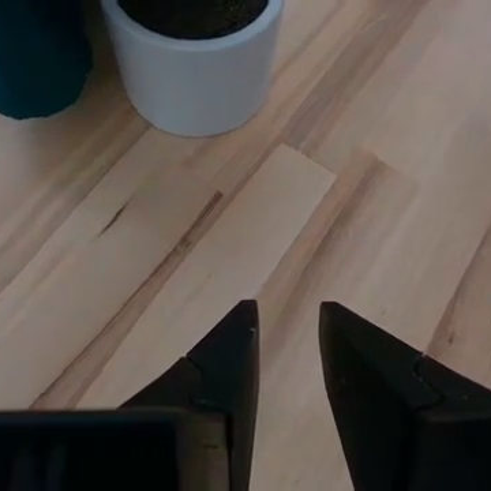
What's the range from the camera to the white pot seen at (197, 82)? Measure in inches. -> 8.9 inches.
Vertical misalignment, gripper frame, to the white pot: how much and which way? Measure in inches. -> Up: 2.3 inches.
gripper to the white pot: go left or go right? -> Left.
